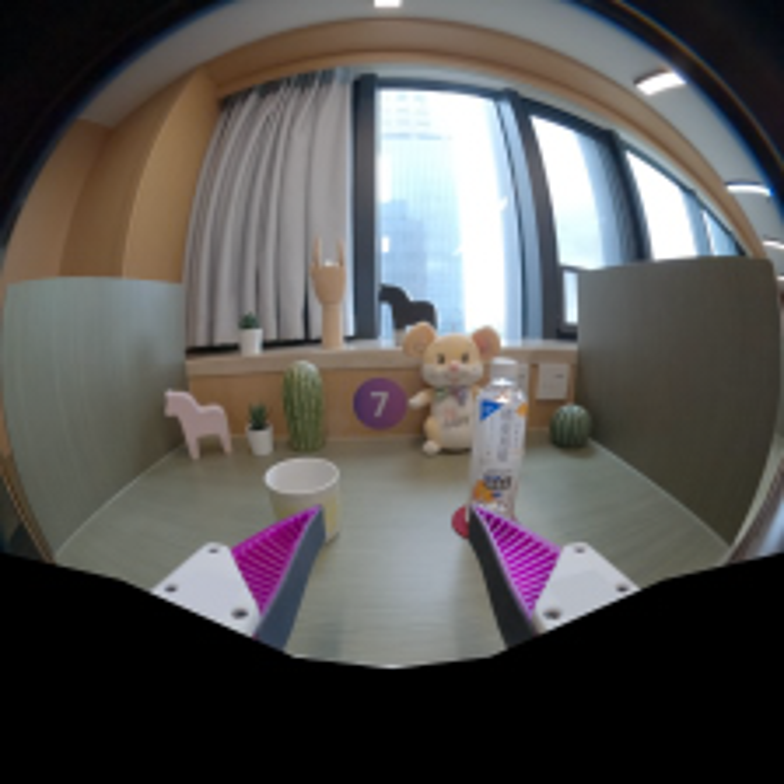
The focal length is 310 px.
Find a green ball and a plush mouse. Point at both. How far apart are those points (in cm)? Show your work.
Green ball: at (568, 425), depth ≈ 57.1 cm
Plush mouse: at (453, 365), depth ≈ 55.9 cm
Difference across the image ≈ 28.7 cm
Depth difference = 57.1 − 55.9 = 1.2 cm
Total distance = √(difference across the image² + depth difference²) = √(28.7² + 1.2²) = 28.7 cm
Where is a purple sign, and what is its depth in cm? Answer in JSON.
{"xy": [379, 404], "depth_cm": 68.2}
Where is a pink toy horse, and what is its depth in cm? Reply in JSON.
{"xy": [197, 421], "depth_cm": 54.7}
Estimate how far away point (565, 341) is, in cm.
120.0
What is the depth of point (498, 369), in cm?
31.8
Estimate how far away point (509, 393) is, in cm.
31.1
